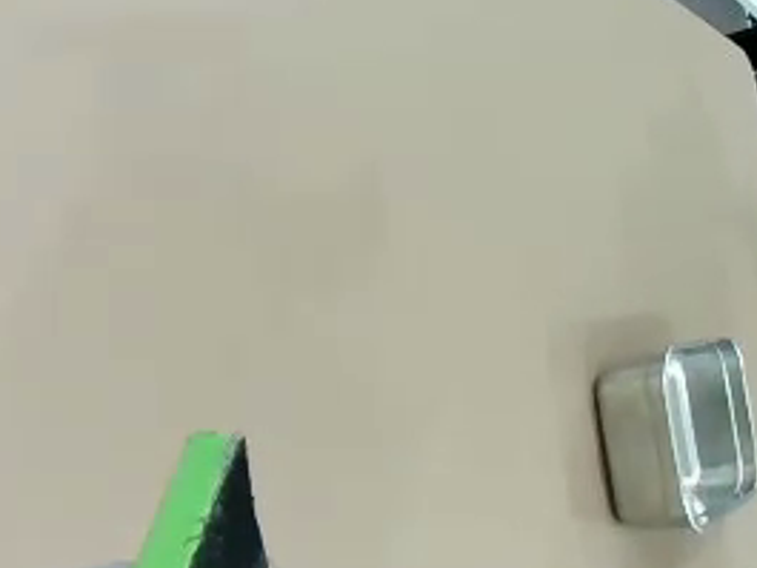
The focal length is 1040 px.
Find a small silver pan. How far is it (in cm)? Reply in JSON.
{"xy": [678, 438], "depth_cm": 64.2}
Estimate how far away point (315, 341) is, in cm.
44.4
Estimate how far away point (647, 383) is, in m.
0.654
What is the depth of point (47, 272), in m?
0.326
